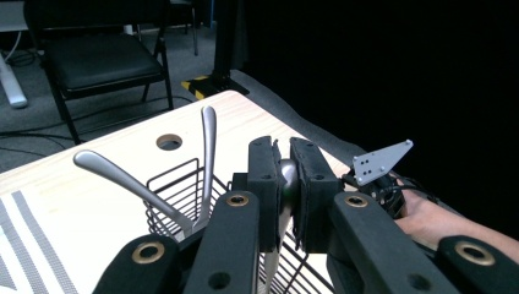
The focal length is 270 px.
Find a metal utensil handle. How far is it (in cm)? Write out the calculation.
Location: (88, 161)
Opposite edges: (77, 153), (191, 225)
Size in the image = √((191 - 77)² + (225 - 153)²) = 135 px
Actual size ≈ 12.9 cm
Distance = focal length · actual size / size in the image = 270 · 12.9 / 135 = 25.8 cm
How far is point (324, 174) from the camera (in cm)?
8.2
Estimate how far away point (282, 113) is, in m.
1.61
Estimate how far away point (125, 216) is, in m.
0.39
